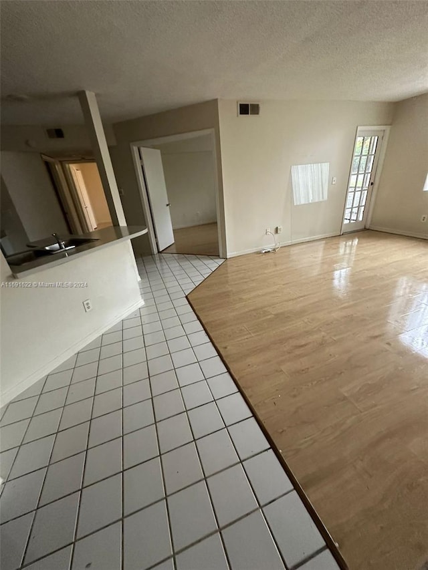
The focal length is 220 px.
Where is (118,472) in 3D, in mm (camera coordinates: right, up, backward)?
(-473, -924, -1103)

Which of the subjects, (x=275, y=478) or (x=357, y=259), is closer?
(x=275, y=478)

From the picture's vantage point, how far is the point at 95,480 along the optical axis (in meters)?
1.08

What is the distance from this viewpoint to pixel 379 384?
4.77 ft

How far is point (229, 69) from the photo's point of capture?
2.20m

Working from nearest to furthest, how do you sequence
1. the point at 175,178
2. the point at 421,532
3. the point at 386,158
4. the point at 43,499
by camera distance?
the point at 421,532, the point at 43,499, the point at 386,158, the point at 175,178

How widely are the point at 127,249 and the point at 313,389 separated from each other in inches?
86.0

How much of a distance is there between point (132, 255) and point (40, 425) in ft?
5.78

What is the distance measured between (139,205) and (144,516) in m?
4.23

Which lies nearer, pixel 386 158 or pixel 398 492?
pixel 398 492

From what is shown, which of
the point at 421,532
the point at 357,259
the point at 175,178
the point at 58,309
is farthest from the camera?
the point at 175,178

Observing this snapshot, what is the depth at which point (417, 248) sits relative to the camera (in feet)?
12.0

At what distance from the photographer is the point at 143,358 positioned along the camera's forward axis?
5.98 feet

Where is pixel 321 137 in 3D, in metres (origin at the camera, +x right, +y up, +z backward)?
(1.84, 2.52, -3.83)

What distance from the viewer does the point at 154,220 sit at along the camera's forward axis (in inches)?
174

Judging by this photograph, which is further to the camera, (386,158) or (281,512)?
(386,158)

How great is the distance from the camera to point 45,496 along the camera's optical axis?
1.04 metres

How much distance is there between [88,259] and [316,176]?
158 inches

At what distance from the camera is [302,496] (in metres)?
0.97

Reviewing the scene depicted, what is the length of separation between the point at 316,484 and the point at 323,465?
0.10 metres

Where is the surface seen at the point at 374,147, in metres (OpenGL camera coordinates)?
(3.11, 2.66, -4.32)

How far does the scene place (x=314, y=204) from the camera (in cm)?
424

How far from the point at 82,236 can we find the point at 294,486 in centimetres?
260
